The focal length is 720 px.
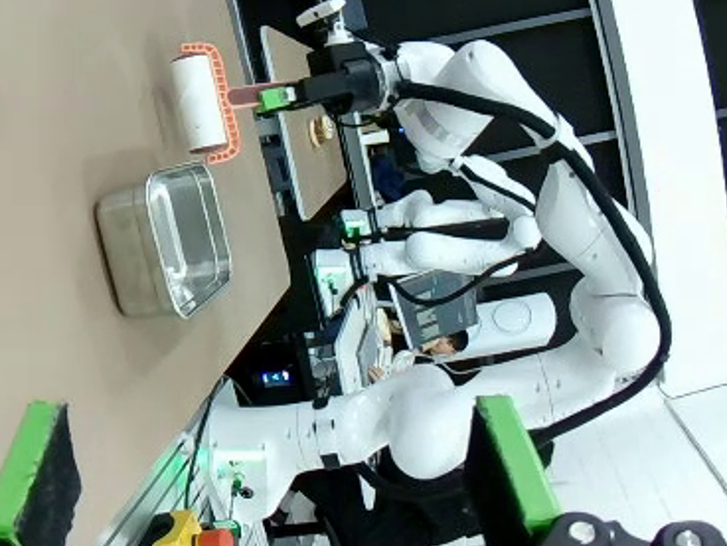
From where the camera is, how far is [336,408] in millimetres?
1093

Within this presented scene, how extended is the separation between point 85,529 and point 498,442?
0.42 m

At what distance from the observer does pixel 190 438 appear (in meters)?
1.03

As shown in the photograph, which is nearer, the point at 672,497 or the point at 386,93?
the point at 386,93

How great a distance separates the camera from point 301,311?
2.10 m

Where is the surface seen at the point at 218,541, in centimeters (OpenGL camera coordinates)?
(-17.0, -33.2, -83.1)

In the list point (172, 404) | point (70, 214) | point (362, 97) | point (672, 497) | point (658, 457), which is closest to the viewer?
point (70, 214)

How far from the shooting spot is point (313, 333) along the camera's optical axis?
2104 millimetres

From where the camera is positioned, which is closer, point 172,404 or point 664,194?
point 172,404

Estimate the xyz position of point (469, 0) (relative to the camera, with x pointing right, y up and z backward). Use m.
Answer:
(0.631, 1.522, -3.852)

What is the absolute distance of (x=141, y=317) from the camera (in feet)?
1.89

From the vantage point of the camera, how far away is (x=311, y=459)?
3.588 ft

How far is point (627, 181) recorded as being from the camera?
4.04 metres

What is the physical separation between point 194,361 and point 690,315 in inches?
158.43

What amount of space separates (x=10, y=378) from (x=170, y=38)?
0.54 metres

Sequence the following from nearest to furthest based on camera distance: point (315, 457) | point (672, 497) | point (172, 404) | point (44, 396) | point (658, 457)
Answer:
point (44, 396), point (172, 404), point (315, 457), point (672, 497), point (658, 457)

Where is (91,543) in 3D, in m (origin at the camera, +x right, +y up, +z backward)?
(-0.188, -0.197, -0.463)

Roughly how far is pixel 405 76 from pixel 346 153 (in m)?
2.34

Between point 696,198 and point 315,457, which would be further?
point 696,198

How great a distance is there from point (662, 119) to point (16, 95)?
3950mm

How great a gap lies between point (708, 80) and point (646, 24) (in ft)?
1.65

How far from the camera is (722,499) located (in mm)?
3156

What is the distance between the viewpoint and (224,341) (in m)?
0.83
